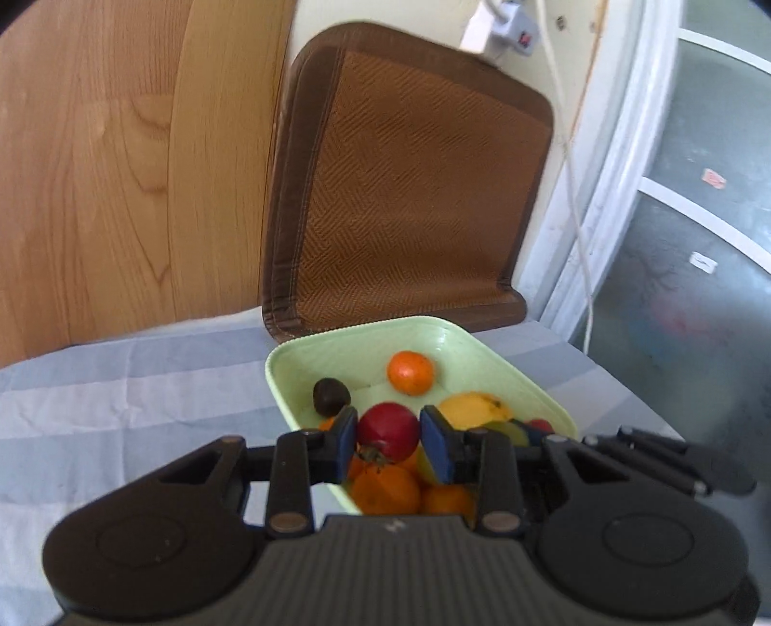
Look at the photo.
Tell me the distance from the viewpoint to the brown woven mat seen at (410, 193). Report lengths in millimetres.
359 mm

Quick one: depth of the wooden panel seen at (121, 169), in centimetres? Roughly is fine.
21 cm

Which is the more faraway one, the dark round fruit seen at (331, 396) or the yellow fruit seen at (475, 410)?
The dark round fruit

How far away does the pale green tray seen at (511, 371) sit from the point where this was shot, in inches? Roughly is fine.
11 in

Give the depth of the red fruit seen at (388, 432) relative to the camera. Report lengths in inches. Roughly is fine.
5 in

